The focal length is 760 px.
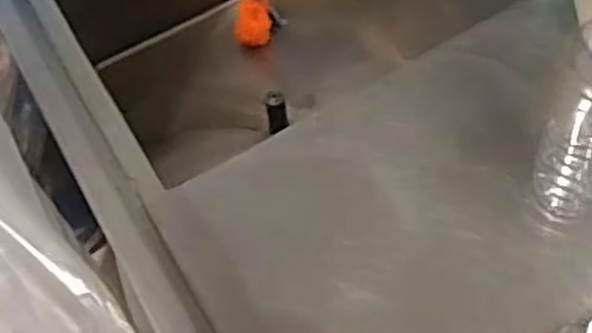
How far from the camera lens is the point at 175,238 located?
2.131ft

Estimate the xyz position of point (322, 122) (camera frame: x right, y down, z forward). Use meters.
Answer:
(0.023, -0.038, 0.671)

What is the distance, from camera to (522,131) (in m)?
0.661

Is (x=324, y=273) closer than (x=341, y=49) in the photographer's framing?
Yes

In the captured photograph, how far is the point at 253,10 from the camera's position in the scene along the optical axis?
118.5cm

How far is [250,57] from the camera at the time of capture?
1.235 metres

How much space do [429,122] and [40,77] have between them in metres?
0.378

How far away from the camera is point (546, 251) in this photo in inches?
22.70

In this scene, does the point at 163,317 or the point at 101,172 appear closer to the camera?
the point at 163,317

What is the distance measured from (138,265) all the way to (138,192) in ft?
0.215

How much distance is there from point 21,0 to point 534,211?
21.76 inches

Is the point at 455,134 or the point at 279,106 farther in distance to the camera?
the point at 279,106

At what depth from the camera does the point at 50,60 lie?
2.456ft

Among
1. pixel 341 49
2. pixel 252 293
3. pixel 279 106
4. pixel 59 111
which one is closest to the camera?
pixel 252 293

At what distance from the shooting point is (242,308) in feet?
2.054

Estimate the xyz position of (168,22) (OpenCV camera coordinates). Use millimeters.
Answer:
(-212, -240, 1276)

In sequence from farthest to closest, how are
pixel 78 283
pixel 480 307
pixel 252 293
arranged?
pixel 252 293 > pixel 480 307 > pixel 78 283

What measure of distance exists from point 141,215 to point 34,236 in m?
0.153

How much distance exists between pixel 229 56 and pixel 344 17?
0.835 ft

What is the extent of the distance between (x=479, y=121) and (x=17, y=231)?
0.383m

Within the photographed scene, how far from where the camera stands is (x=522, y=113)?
0.665 metres

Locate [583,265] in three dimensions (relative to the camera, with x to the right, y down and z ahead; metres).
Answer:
(0.221, 0.076, 0.578)

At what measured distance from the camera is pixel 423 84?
674mm
